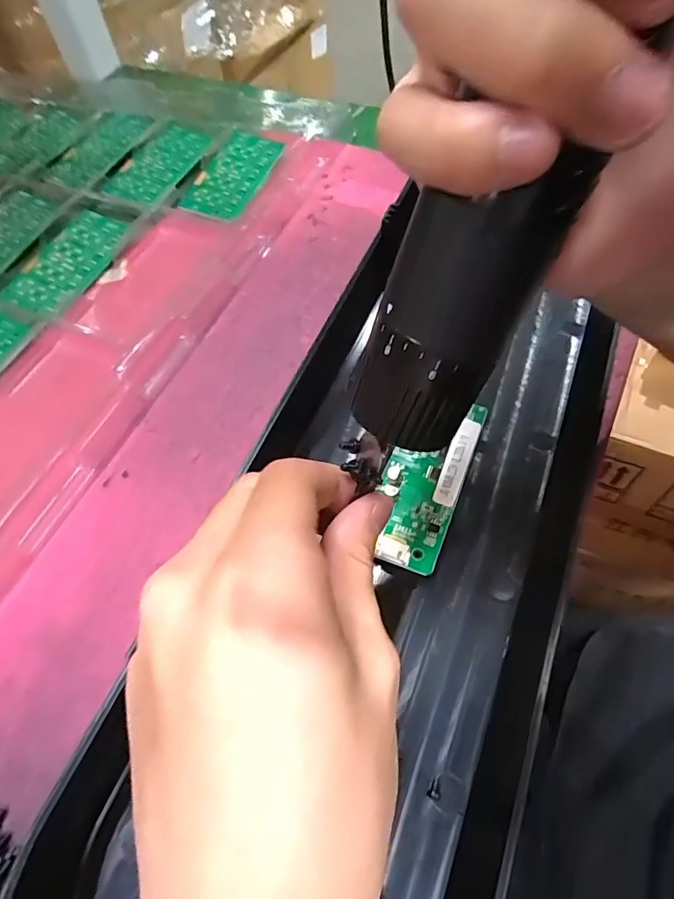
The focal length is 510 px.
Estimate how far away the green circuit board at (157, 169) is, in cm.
41.1
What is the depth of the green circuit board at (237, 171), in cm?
39.2
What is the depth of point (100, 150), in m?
0.425
